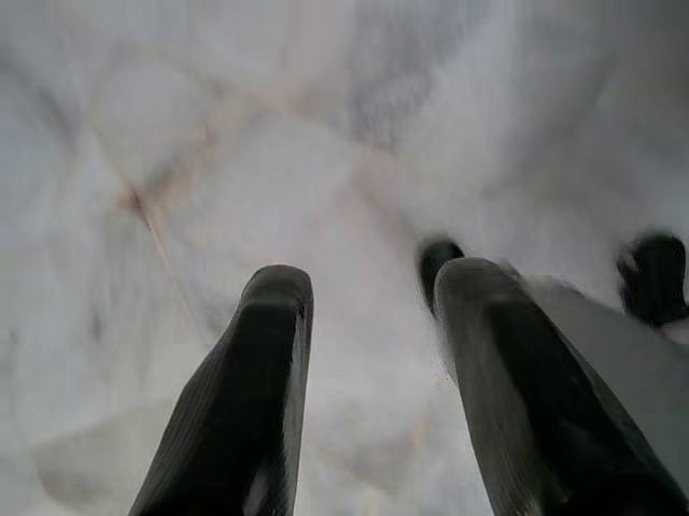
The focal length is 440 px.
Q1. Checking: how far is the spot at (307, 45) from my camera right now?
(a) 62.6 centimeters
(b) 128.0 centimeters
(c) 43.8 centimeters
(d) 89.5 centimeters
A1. (a) 62.6 centimeters

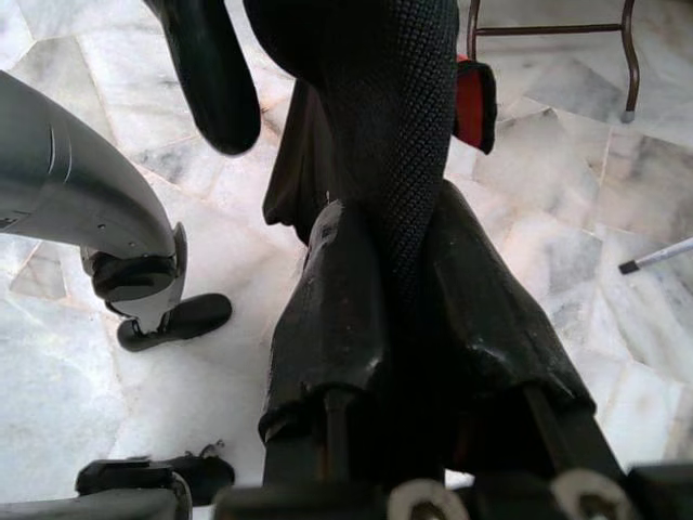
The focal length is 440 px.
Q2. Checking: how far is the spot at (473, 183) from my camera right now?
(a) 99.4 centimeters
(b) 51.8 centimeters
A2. (a) 99.4 centimeters

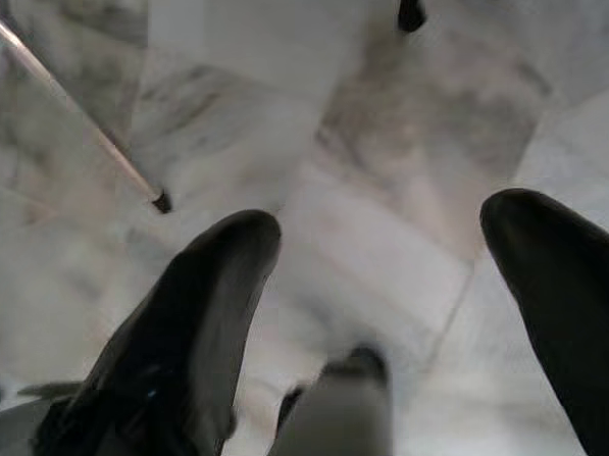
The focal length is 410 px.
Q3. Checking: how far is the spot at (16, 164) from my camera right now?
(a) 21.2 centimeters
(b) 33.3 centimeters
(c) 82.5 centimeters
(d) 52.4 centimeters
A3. (c) 82.5 centimeters

